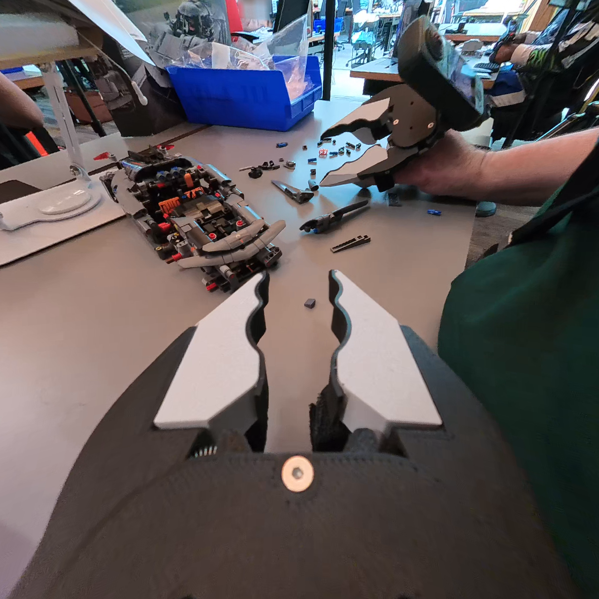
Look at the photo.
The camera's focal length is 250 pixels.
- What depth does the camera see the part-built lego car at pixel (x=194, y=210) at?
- 0.263 meters
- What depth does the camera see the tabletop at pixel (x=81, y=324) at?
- 0.223 meters
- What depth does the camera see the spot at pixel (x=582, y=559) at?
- 0.099 meters
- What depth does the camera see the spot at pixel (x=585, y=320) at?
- 0.127 meters
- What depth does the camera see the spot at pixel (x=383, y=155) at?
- 0.306 meters
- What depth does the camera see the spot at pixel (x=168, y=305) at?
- 0.236 meters
